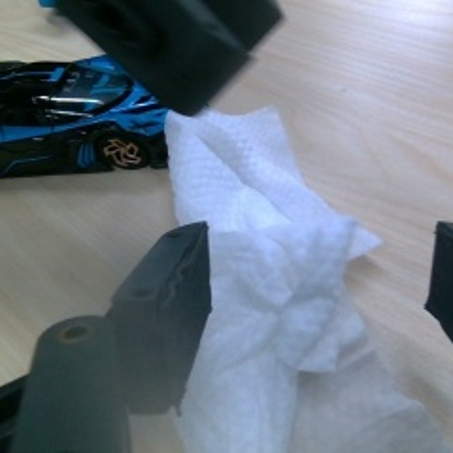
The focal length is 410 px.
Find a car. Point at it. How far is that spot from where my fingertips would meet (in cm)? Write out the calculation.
Where the fingertips would meet: pixel (319, 249), depth ≈ 11.2 cm
Car: pixel (16, 117), depth ≈ 18.5 cm
Ahead = object depth - fingertip depth = 18.5 - 11.2 = 7.3 cm
Right of the fingertips ≈ -13.2 cm
Down from the fingertips ≈ -5.6 cm
Distance = √(ahead² + right² + down²) = √(7.3² + (-13.2)² + (-5.6)²) = 16.1 cm
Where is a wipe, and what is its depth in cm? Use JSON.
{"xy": [291, 389], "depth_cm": 11.9}
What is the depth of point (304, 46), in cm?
24.2
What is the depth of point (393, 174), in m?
0.17
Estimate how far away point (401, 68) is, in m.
0.22
